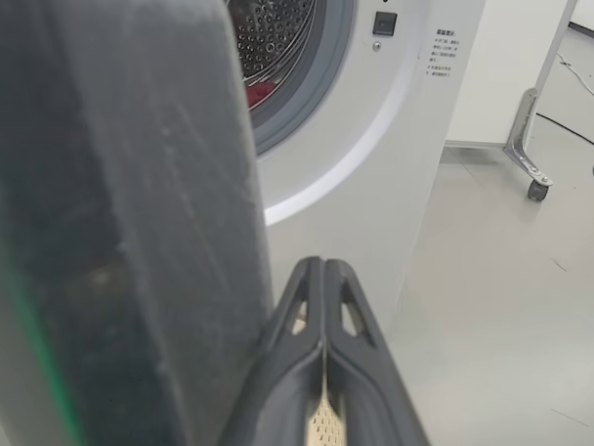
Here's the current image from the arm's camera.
Out of the spot at (396, 55) and the spot at (491, 115), the one further from the camera is the spot at (491, 115).
Out of the spot at (310, 71) and the spot at (502, 47), the one further from the camera is the spot at (502, 47).
Out of the spot at (516, 374) and the spot at (360, 59), the one further from the camera is the spot at (516, 374).
The spot at (573, 235) lies at roughly 100 centimetres from the camera.
The actual distance between the spot at (516, 374) and the spot at (502, 47) is close to 73 centimetres.
